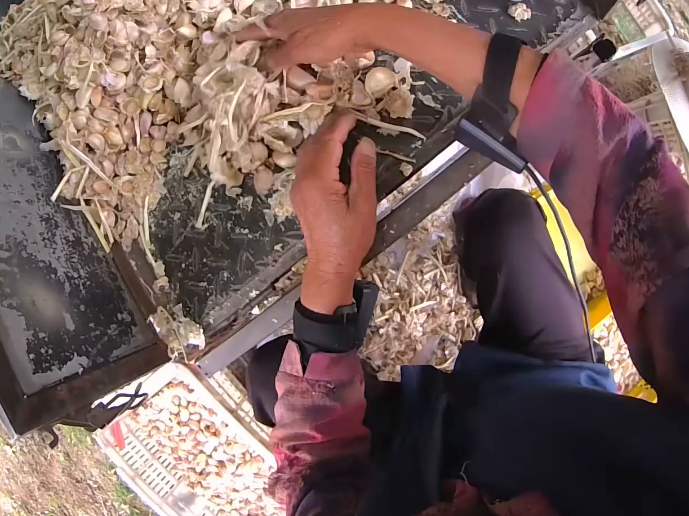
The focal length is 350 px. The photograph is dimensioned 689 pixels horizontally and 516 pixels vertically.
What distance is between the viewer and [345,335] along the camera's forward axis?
292 mm

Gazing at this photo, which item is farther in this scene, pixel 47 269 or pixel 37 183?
pixel 37 183

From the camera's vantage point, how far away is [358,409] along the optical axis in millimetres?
319

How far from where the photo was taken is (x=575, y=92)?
165 millimetres

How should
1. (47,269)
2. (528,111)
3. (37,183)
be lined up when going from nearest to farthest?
(528,111) < (47,269) < (37,183)

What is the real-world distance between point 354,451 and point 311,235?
8.27 inches

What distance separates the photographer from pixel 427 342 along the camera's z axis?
2.479ft

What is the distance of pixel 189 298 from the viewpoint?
366 millimetres

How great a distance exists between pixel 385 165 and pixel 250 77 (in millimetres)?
149

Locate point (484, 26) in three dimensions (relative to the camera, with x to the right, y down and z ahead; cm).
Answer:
(16.0, -24.9, 29.4)

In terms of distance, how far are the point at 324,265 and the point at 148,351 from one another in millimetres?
222

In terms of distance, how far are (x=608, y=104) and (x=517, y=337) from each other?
0.300 m

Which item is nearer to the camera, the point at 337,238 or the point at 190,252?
the point at 337,238

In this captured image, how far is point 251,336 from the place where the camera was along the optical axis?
0.358 meters

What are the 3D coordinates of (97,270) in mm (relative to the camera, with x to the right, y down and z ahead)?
(-274, 17, 314)

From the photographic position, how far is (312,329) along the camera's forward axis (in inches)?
11.47

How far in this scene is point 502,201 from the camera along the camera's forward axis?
0.362 meters

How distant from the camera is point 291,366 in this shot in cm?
30.2

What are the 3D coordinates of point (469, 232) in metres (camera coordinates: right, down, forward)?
(0.153, -0.030, 0.405)

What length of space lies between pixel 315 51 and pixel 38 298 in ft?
1.060

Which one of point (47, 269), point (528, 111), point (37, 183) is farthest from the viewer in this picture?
point (37, 183)

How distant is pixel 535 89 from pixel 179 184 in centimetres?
37.0
